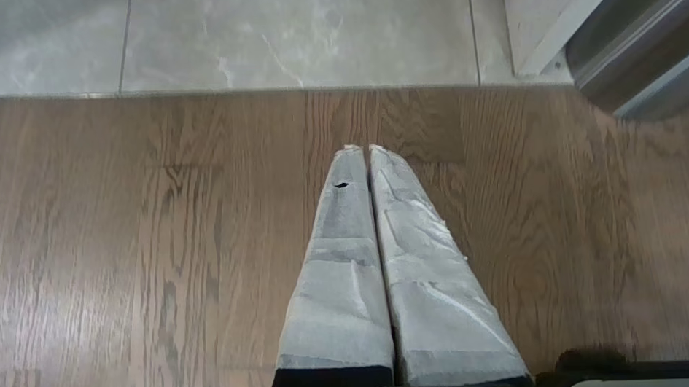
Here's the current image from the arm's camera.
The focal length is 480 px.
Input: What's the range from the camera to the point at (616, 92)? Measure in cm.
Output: Approx. 75.5 centimeters
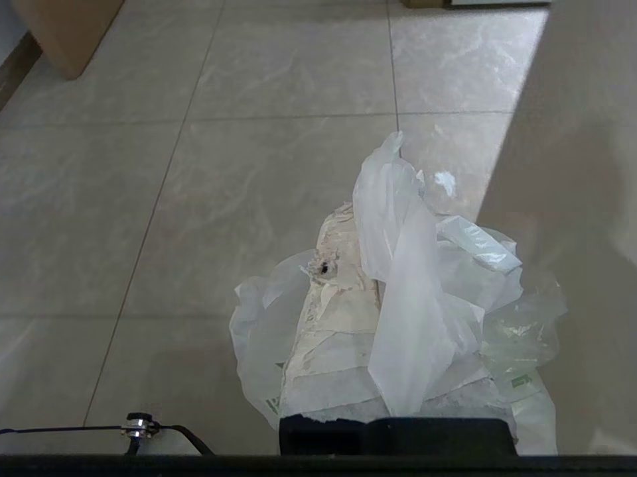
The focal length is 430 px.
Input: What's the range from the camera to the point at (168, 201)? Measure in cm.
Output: Approx. 107.1 centimeters
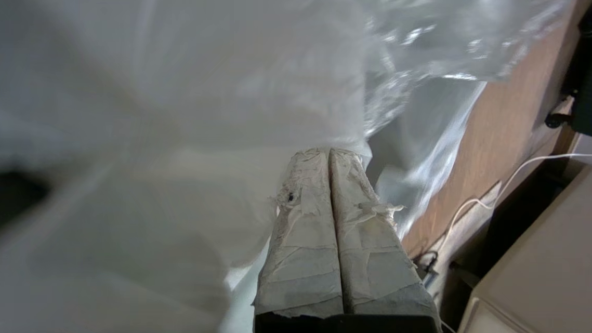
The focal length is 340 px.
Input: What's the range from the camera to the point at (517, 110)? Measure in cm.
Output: Approx. 101.4 centimeters
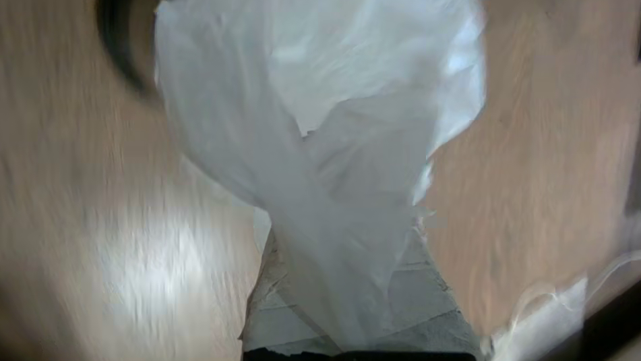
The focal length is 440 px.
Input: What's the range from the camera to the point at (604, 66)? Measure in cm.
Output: Approx. 105.7 centimeters
